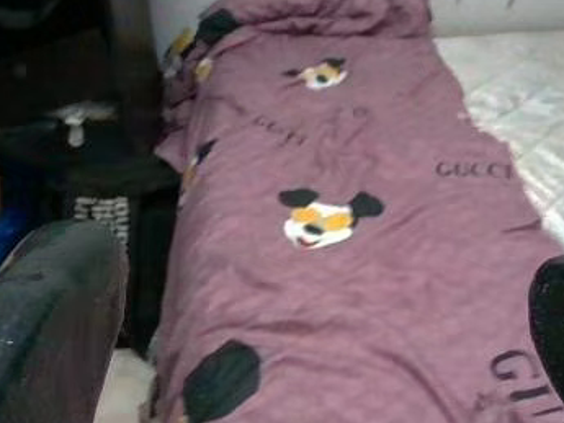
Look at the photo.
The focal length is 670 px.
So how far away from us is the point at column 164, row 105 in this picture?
The depth of the point at column 164, row 105 is 144.1 centimetres.
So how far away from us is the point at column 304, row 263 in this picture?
The depth of the point at column 304, row 263 is 74.5 centimetres.
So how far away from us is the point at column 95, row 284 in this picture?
The depth of the point at column 95, row 284 is 8.5 centimetres.
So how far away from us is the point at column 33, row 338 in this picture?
The depth of the point at column 33, row 338 is 6.6 centimetres.
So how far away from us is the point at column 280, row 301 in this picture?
The depth of the point at column 280, row 301 is 68.0 centimetres.
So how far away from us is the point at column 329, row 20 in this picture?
The depth of the point at column 329, row 20 is 136.1 centimetres.
